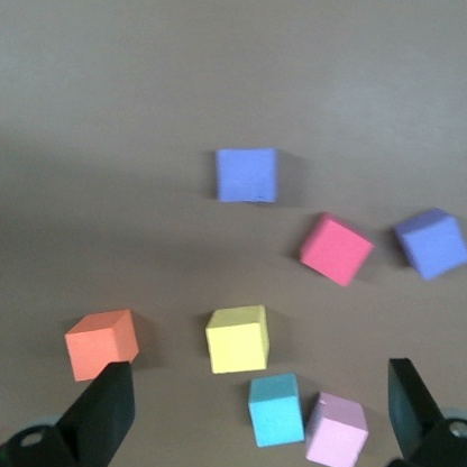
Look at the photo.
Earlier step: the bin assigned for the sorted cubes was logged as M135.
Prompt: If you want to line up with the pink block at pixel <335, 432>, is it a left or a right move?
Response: right

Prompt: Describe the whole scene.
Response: Seven colored cubes are scattered on a plain gray-brown surface: two blue, one deep pink, one orange, one yellow, one teal and one light pinkish-purple. Two black gripper fingers reach in from the bottom left and bottom right corners. The cubes cast soft shadows, and the upper part of the surface is empty.

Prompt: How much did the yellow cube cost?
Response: Can't tell from the photo

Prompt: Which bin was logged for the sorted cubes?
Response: The bin logged for the sorted cubes was M135.

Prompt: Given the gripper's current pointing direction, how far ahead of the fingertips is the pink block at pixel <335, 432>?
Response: 34.4 cm

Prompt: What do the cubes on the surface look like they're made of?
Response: Possibly painted wood or foam

